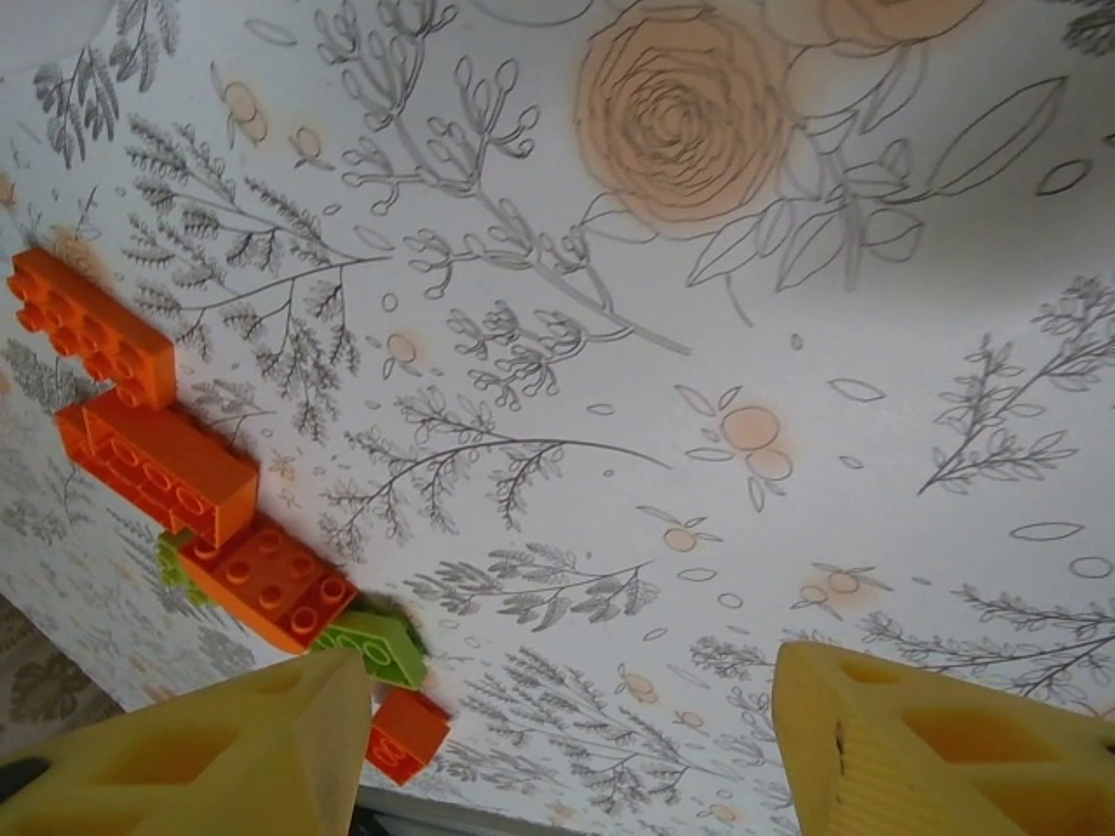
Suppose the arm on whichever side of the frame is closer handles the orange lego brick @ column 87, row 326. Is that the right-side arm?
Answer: No
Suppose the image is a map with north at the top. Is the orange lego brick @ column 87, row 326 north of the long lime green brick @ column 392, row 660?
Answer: Yes
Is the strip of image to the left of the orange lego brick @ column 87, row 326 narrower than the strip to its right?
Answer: Yes
